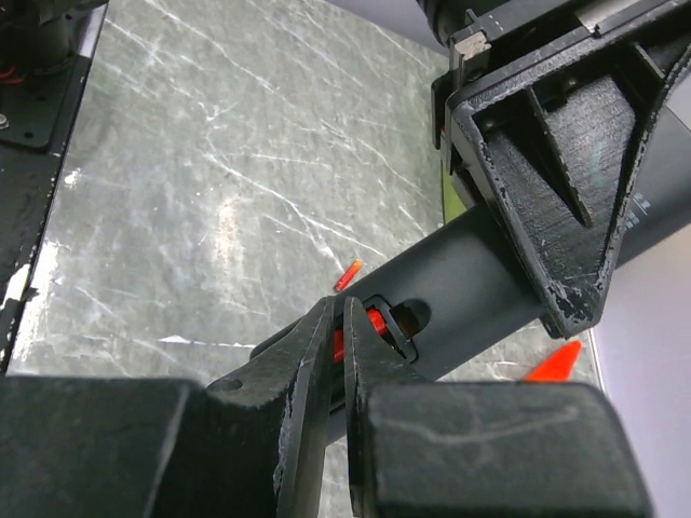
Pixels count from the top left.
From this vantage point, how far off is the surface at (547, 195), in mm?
About 142 millimeters.
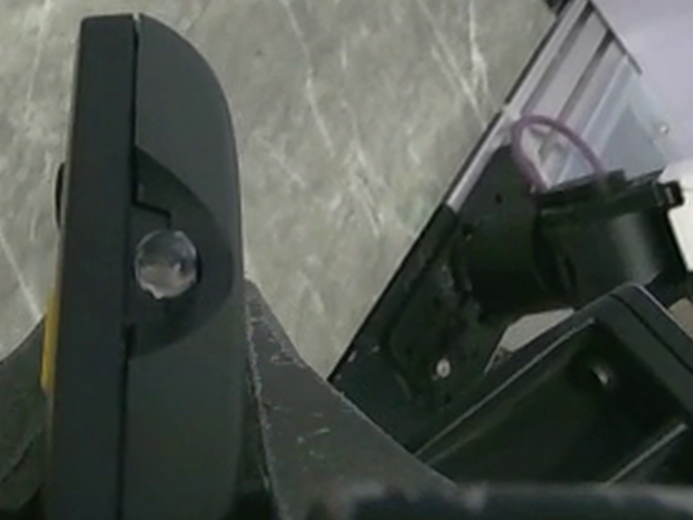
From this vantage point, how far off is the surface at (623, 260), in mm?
About 530 millimeters.
